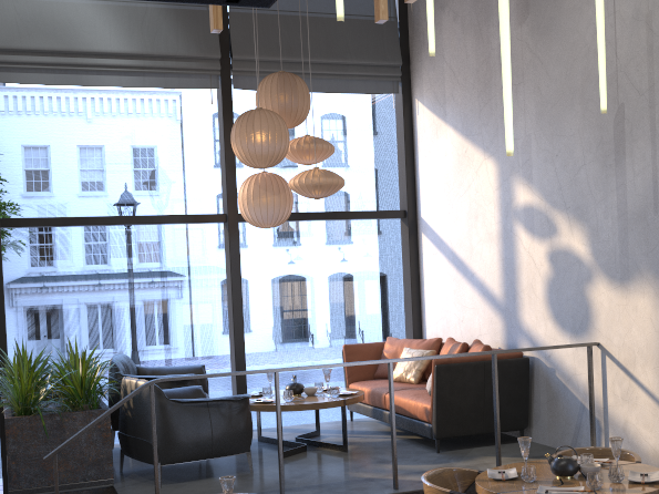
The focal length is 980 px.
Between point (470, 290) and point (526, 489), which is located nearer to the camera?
point (526, 489)

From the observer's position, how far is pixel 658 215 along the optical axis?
6.17m

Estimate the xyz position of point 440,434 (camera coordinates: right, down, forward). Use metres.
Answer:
(0.85, 1.45, 7.47)

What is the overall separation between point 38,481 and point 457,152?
178 inches

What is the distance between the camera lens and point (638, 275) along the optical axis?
6385 millimetres

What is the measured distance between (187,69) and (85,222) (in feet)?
5.50

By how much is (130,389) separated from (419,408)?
2.24 meters

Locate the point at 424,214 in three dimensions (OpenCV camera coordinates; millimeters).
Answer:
(941, -321, 9668)

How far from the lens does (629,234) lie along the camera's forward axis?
6.47 metres

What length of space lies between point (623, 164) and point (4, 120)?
21.3 m

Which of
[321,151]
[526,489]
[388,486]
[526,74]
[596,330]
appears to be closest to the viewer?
[526,489]

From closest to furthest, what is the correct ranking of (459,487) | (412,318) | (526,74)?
(459,487)
(526,74)
(412,318)

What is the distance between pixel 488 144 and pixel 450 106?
85 cm

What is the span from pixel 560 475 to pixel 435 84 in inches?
191

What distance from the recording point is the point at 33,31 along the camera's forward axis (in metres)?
8.78

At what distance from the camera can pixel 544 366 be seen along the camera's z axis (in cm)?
756

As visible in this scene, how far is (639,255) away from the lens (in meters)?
6.37

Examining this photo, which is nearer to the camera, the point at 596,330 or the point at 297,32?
the point at 596,330

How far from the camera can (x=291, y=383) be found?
817cm

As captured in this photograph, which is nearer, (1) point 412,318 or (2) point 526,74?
(2) point 526,74

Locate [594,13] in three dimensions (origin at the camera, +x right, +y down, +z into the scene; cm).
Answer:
(184, -162, 681)

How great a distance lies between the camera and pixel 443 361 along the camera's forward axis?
7.46 m

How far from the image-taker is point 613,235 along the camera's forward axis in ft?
21.8
